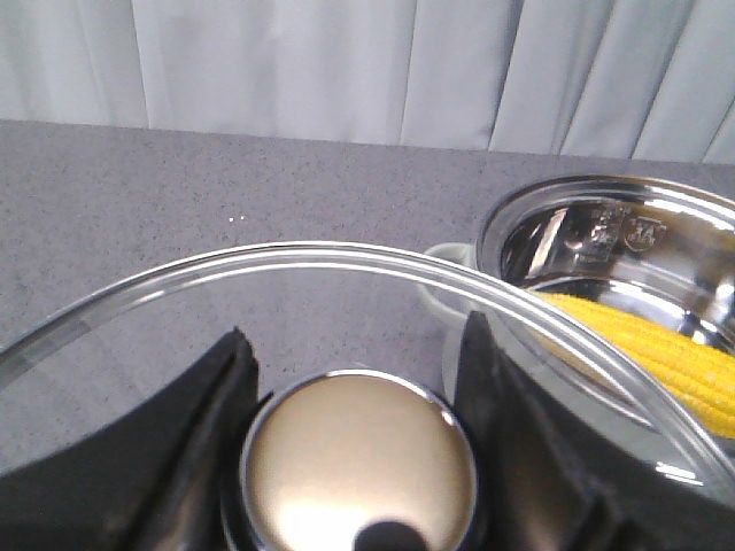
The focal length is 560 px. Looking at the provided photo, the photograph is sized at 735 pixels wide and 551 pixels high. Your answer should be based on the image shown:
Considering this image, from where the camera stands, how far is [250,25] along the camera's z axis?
63.4 cm

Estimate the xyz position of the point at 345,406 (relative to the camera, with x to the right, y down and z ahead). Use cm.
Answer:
(-0.4, 2.9, 10.4)

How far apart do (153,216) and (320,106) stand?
24.9cm

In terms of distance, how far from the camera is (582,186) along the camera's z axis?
0.420m

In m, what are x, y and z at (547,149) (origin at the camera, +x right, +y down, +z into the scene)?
(0.231, -0.130, 0.732)

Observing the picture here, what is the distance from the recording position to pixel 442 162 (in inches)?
27.68

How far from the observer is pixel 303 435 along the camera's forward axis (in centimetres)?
9.9

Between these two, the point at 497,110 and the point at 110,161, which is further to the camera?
the point at 497,110

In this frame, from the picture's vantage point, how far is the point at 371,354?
0.454 m

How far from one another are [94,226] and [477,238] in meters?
0.394

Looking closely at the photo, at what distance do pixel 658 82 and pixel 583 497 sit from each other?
734mm

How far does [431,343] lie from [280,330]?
123 millimetres

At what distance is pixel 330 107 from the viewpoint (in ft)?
2.302

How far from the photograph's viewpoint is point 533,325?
0.611ft

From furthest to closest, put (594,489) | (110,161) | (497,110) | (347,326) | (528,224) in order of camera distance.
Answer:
(497,110)
(110,161)
(347,326)
(528,224)
(594,489)

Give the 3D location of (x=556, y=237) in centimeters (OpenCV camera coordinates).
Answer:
(14.1, -1.0, 42.5)

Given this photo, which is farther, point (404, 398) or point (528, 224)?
point (528, 224)

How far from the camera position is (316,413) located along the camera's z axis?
0.103 meters

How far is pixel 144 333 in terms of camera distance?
0.414 metres

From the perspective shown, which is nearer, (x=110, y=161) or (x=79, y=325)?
(x=79, y=325)

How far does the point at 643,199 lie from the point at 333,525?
0.407 m

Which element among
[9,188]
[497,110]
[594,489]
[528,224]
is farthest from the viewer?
[497,110]

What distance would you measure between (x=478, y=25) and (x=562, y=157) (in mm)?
208
